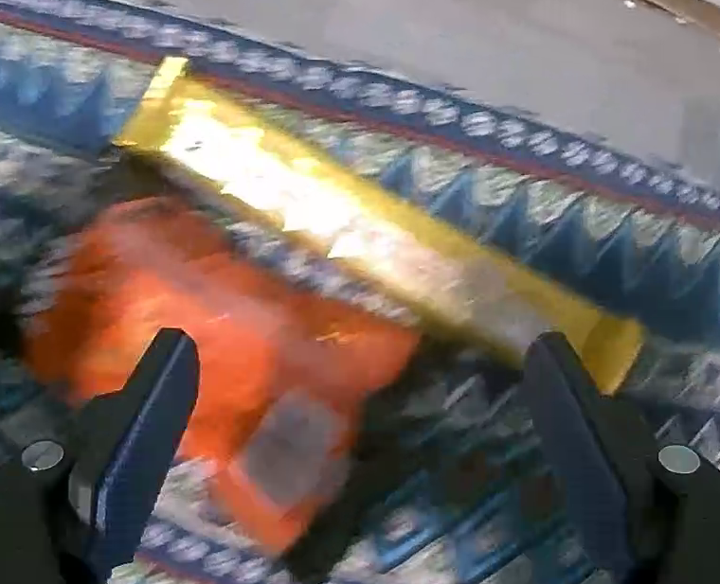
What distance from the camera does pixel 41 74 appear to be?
0.232 m

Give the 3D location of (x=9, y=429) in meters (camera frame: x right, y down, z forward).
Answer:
(-0.153, 0.067, 0.221)

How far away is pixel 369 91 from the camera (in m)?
0.226

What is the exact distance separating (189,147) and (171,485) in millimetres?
137

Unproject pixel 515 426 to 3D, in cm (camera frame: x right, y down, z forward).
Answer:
(6.3, 5.7, 23.1)

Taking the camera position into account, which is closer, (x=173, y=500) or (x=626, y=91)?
(x=173, y=500)

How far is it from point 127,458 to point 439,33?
0.697 metres

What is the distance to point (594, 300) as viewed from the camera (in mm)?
228

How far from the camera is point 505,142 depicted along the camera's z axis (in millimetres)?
225

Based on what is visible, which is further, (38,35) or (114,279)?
(38,35)

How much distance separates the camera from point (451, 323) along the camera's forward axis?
8.00 inches

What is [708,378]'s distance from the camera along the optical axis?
0.726ft

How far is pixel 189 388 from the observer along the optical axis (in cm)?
10.8

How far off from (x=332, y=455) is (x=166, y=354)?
8.2 centimetres

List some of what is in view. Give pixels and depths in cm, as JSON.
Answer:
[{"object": "orange bag", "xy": [215, 312], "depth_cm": 16.6}, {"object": "yellow pack", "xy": [367, 227], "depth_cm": 20.2}]

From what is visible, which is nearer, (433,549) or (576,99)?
(433,549)

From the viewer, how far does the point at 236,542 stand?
221mm

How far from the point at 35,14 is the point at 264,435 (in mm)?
226
